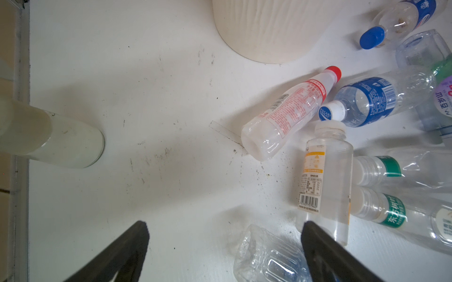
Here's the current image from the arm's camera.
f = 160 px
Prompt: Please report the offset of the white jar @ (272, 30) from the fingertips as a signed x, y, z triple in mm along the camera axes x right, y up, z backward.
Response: [68, 200, -134]

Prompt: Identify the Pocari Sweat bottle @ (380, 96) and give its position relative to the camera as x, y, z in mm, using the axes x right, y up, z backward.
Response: [212, 57, -215]

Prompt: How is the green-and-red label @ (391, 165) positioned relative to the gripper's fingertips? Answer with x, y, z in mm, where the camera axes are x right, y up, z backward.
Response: [228, 20, -121]

